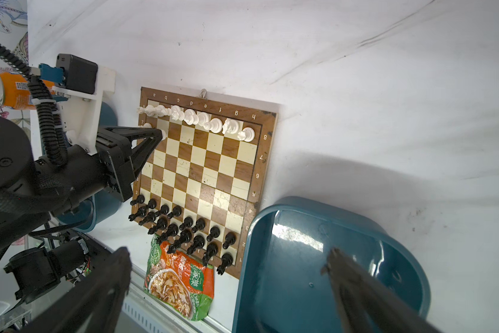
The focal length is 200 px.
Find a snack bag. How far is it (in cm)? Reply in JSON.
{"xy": [179, 281], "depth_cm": 36.8}
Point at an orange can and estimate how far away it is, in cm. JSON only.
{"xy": [9, 89], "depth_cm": 36.0}
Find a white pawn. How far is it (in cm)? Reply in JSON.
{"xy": [245, 135], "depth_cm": 24.8}
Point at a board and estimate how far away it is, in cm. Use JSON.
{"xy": [203, 172], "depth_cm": 31.3}
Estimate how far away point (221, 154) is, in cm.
29.6
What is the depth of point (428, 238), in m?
0.216
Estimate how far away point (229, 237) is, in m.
0.297
